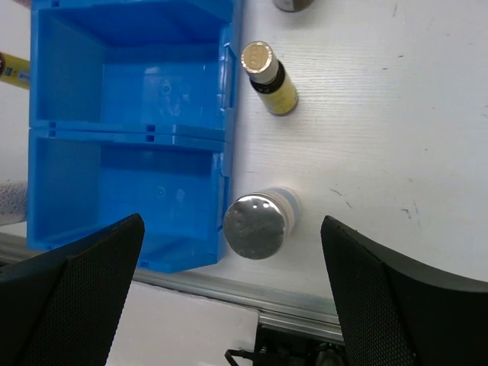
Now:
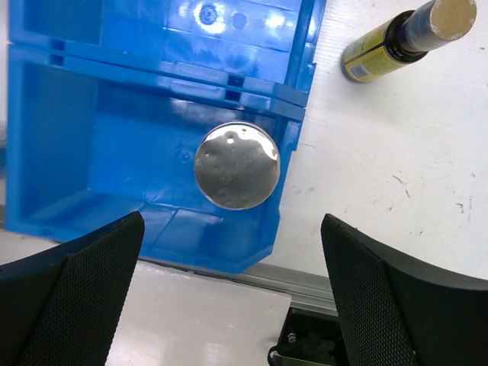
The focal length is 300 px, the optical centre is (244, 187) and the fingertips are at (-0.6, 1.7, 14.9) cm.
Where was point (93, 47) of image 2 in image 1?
[81, 122]
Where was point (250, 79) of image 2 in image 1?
[159, 125]
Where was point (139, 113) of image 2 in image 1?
[131, 164]
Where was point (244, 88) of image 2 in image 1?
[155, 131]
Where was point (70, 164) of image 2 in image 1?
[79, 204]
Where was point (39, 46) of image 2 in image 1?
[44, 127]
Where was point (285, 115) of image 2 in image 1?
[204, 148]
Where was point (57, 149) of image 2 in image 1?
[66, 193]
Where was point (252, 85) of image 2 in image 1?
[161, 129]
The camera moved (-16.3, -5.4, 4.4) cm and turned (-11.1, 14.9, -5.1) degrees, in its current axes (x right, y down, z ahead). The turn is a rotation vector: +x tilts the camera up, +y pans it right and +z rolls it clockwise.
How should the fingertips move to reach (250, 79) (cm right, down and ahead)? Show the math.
In image 1: (159, 125)
Lens distortion: small
With the camera's turn undone = (159, 125) rotated by (11.1, -14.9, 5.1) degrees = (66, 36)
Shift in x = 66 - 250 = -184 px
Pixels from centre = 66 - 244 = -178 px
Depth = (focal length × move right - pixels from centre × move ahead) / shift = (300 × (-16.3) - (-178) × 4.4) / (-184) = (-4890 - (-783.2)) / (-184) = -4106.8 / (-184) = 22.3 cm
Right of the camera = (x - centre x) × depth / focal length = (250 - 244) × 22.3 / 300 = 0.4 cm
Down from the camera = (y - centre y) × depth / focal length = (79 - 187) × 22.3 / 300 = -8.0 cm
From the fingertips = (right, down, depth) - fingertips = (0.4, -8.0, 22.3) - (-0.6, 1.7, 14.9) = (1.0, -9.7, 7.4) cm
Would the fingertips close on that exact spot? no
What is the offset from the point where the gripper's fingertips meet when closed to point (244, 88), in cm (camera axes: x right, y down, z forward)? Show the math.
In image 1: (155, 131)
Lens distortion: small
With the camera's turn undone = (155, 131) rotated by (11.1, -14.9, 5.1) degrees = (61, 43)
Shift in x = 61 - 244 = -183 px
Pixels from centre = 61 - 244 = -183 px
Depth = (focal length × move right - pixels from centre × move ahead) / shift = (300 × (-16.3) - (-183) × 4.4) / (-183) = (-4890 - (-805.2)) / (-183) = -4084.8 / (-183) = 22.3 cm
Right of the camera = (x - centre x) × depth / focal length = (244 - 244) × 22.3 / 300 = 0.0 cm
Down from the camera = (y - centre y) × depth / focal length = (88 - 187) × 22.3 / 300 = -7.4 cm
From the fingertips = (right, down, depth) - fingertips = (0.0, -7.4, 22.3) - (-0.6, 1.7, 14.9) = (0.6, -9.1, 7.4) cm
Would the fingertips close on that exact spot? no
